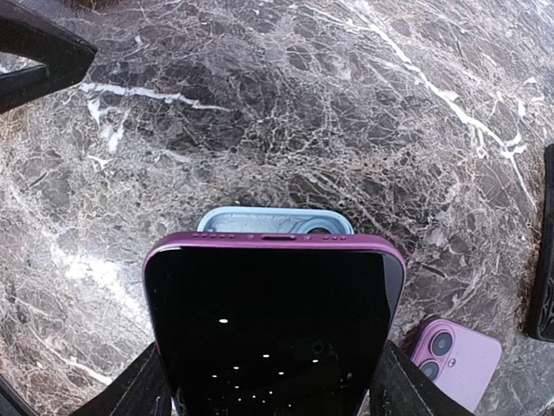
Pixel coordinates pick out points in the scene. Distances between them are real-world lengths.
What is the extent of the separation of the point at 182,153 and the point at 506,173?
208mm

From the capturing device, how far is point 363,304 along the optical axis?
2.96 inches

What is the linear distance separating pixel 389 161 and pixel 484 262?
0.292ft

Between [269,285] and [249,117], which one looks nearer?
[269,285]

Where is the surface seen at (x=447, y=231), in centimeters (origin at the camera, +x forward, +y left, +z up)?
(15.3, -9.9, -1.4)

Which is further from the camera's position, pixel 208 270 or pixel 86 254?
pixel 86 254

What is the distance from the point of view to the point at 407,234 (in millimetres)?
152

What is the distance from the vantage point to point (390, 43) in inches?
6.67

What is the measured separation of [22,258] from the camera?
0.140 metres

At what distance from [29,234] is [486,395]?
318 mm

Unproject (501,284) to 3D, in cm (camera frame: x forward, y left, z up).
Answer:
(15.0, -14.5, -4.9)

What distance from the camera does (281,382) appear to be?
8.2 centimetres

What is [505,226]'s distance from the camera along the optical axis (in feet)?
0.511

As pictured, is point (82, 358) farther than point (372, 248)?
Yes

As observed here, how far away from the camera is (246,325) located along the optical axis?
0.249 feet

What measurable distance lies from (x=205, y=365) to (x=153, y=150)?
0.385 ft

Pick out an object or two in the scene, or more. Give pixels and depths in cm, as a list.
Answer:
- pink slab [456, 358]: 13.5 cm
- light blue case [276, 221]: 14.7 cm
- purple phone [273, 330]: 7.7 cm

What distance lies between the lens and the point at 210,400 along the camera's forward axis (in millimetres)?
84
